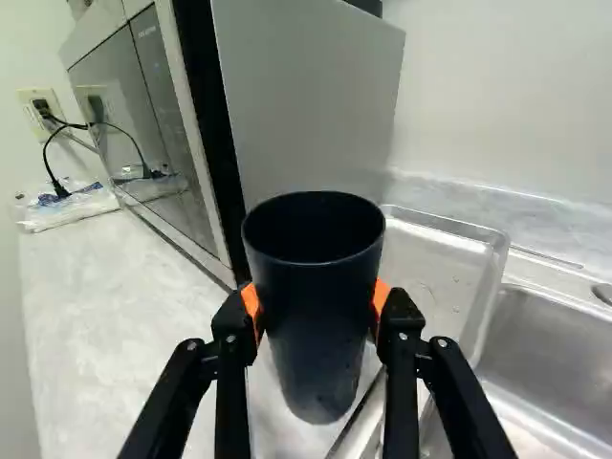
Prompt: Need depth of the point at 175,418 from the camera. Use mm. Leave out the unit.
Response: 93

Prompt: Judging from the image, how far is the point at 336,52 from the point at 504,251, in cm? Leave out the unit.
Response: 36.8

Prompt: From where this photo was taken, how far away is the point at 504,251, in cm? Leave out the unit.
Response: 35.2

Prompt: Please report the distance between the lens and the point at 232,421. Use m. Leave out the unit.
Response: 0.087

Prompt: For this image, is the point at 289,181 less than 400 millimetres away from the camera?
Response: Yep.

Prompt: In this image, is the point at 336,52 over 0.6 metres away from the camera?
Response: Nope.

